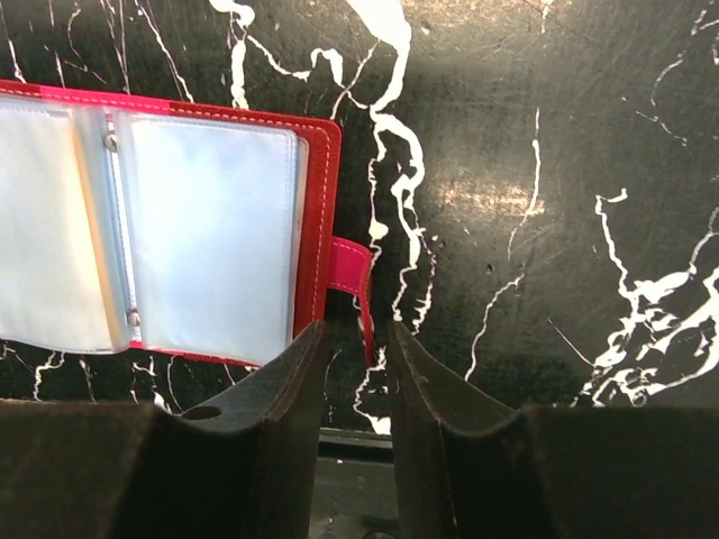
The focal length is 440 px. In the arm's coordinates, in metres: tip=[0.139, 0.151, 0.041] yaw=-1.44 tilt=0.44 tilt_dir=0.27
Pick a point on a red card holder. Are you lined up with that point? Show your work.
Red card holder: at (333, 263)
Spot straight below the gripper: (360, 297)
Error right in the picture ~ -0.010 m
Error up in the picture ~ 0.013 m
Picture right, in the arm's axes = (cos(yaw), sin(yaw)) = (cos(-1.44), sin(-1.44)) = (0.130, -0.991)
Picture up, in the arm's axes = (-sin(yaw), cos(yaw)) = (0.991, 0.130)
Move = error right * picture right + error up * picture up = -0.010 * (0.130, -0.991) + 0.013 * (0.991, 0.130) = (0.012, 0.012) m
Goal = tip + move = (0.139, 0.151) + (0.012, 0.012) = (0.151, 0.163) m
Distance to move = sqrt(0.012**2 + 0.012**2) = 0.017 m
Lined up (within 0.02 m)? 0.017 < 0.02, so yes
